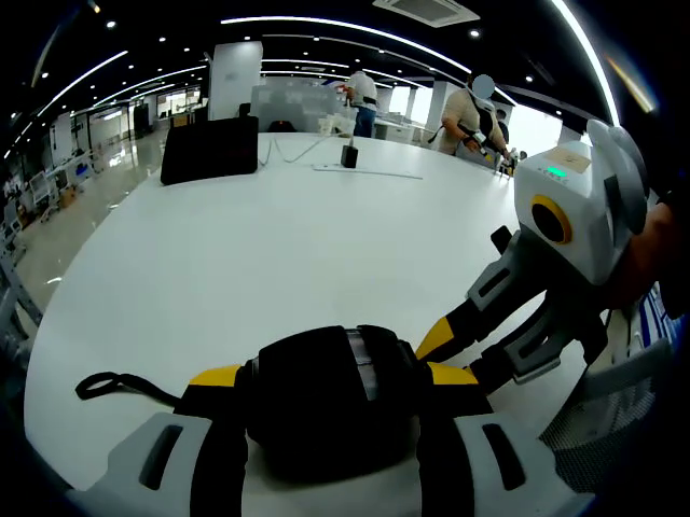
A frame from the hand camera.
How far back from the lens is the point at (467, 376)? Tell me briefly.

Approximately 8.3 centimetres.

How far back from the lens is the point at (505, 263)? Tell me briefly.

Approximately 12.8 centimetres.

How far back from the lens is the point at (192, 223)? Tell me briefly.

Approximately 27.5 centimetres.

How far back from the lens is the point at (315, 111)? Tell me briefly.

Approximately 98.8 centimetres.

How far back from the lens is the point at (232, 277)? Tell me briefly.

Approximately 21.2 centimetres.

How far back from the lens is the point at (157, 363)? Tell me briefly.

Approximately 12.6 centimetres.

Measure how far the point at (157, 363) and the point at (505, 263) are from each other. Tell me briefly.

Straight line: 27.1 centimetres.

